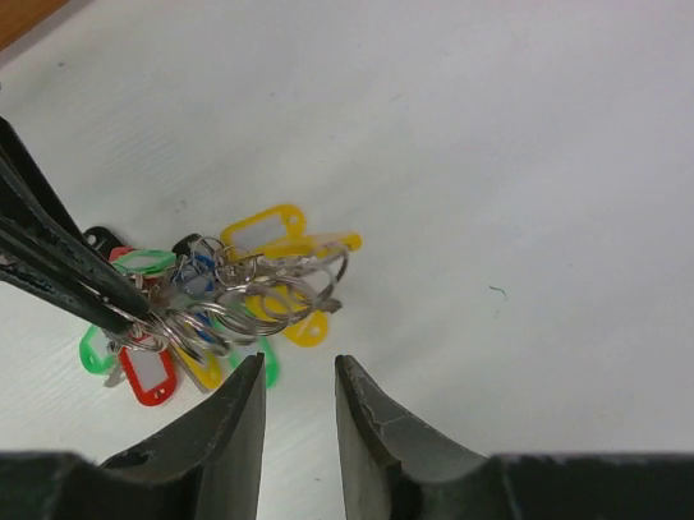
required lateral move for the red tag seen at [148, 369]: Left
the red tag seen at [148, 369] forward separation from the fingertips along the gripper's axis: 0.057 metres
